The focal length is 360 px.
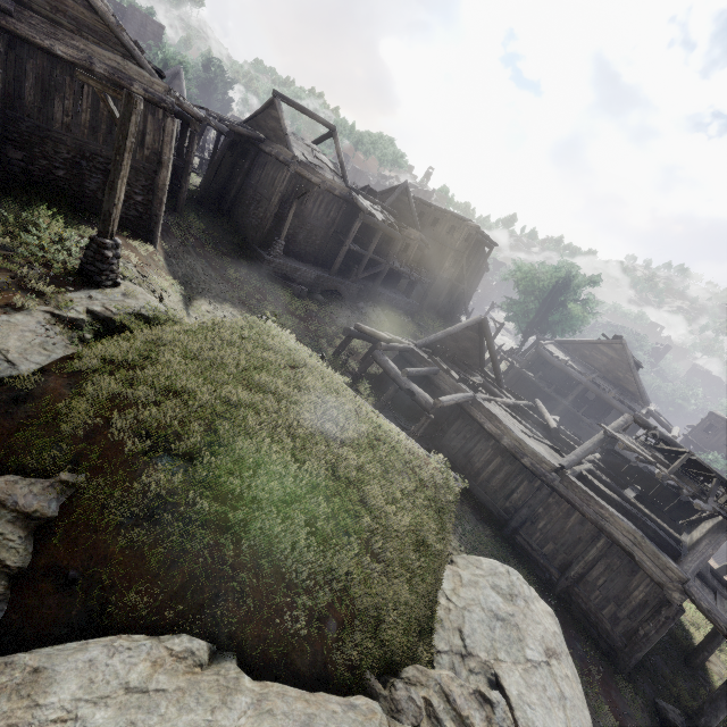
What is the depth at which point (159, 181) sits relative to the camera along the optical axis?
48.2 ft

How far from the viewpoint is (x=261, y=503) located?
6.28m

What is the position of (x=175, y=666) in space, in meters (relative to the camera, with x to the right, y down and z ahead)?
(-2.26, 3.64, 4.38)

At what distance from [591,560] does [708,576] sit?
4322 millimetres

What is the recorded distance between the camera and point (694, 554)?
39.7ft

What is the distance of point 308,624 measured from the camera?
17.9 ft

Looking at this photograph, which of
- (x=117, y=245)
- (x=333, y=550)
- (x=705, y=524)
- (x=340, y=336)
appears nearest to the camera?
(x=333, y=550)

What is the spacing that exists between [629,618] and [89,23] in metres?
26.1

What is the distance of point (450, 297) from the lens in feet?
145

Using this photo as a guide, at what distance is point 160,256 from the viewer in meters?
16.2

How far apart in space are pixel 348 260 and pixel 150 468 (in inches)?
1023

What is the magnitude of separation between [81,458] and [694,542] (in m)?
20.0

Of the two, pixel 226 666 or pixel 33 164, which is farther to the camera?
pixel 33 164

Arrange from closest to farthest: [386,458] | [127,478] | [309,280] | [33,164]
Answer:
[127,478]
[386,458]
[33,164]
[309,280]

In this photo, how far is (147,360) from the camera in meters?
7.57

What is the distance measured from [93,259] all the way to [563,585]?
731 inches

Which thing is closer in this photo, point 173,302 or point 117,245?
point 117,245

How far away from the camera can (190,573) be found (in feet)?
17.3

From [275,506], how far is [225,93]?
82.9m

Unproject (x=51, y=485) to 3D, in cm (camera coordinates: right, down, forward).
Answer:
(-460, 180, 537)

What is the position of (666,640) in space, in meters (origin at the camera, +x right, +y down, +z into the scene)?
(12.32, 11.25, 14.79)

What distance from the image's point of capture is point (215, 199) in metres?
27.6

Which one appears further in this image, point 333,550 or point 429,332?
point 429,332
